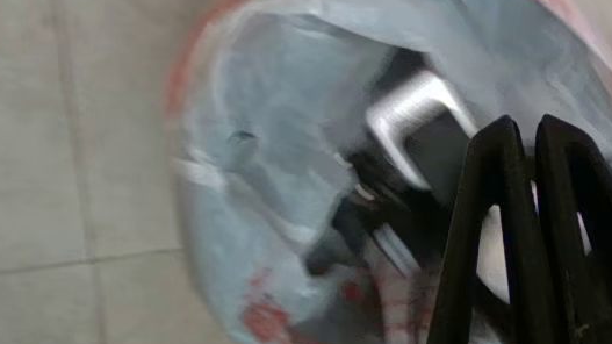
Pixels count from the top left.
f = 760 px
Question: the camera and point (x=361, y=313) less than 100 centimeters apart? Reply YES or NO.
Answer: YES

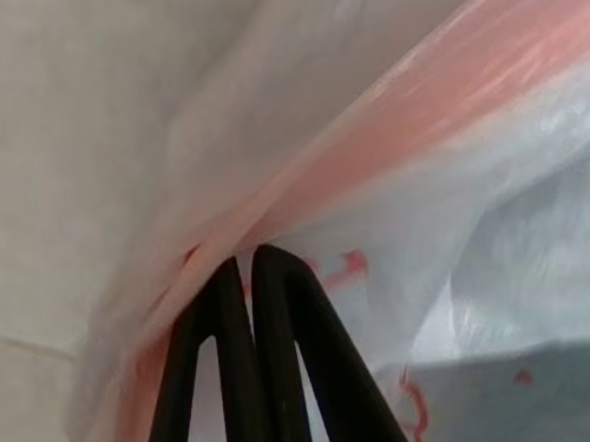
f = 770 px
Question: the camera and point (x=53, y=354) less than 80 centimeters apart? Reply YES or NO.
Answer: YES

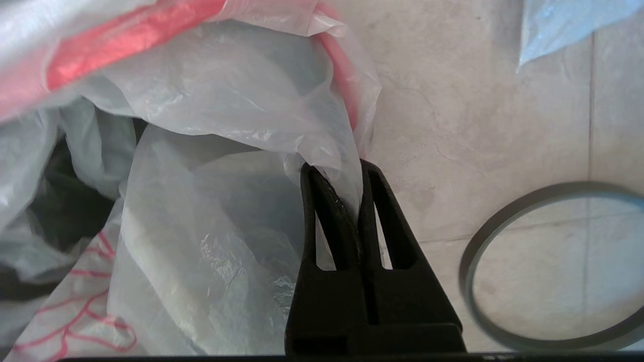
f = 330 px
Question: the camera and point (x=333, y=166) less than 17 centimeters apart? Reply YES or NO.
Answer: YES

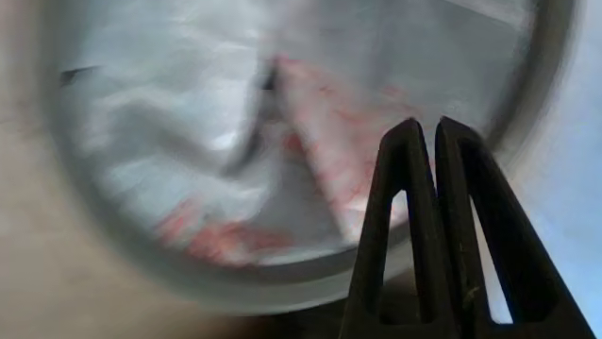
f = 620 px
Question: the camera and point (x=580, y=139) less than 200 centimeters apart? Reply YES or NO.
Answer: YES

